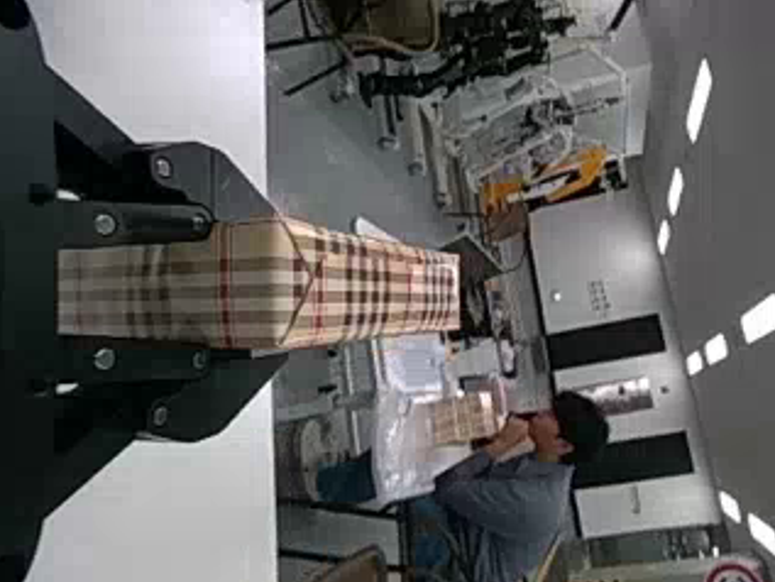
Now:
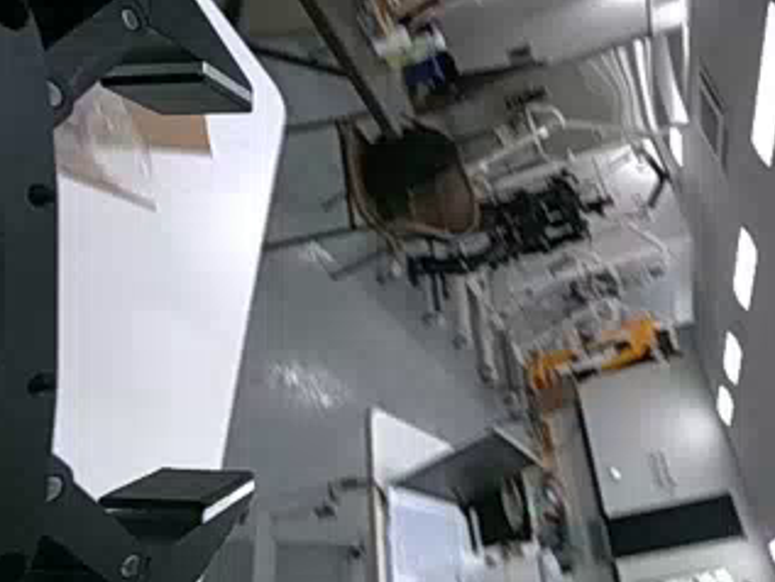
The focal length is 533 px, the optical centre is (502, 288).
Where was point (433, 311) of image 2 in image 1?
[388, 135]
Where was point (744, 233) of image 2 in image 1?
[704, 64]
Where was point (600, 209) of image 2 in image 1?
[562, 29]
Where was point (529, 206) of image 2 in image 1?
[488, 22]
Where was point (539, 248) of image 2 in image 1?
[497, 70]
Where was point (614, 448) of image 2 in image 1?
[558, 274]
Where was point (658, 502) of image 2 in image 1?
[594, 322]
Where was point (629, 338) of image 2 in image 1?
[579, 169]
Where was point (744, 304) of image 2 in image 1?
[693, 137]
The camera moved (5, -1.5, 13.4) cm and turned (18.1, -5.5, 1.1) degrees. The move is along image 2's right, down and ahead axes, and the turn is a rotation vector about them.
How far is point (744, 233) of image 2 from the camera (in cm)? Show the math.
Same point in image 1: (704, 64)
Lens distortion: small
With the camera's turn undone = (704, 64) rotated by (-18.1, 5.5, -1.1) degrees = (744, 235)
Disparity in y = 235 - 233 = 2 px, too small to triangulate
Depth by eye ≈ 531.1 cm
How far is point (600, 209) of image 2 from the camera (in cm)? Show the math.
Same point in image 1: (562, 29)
Lens distortion: small
With the camera's turn undone = (562, 29) rotated by (-18.1, 5.5, -1.1) degrees = (604, 211)
Disparity in x = 604 - 600 = 4 px, too small to triangulate
Depth by eye ≈ 319.7 cm
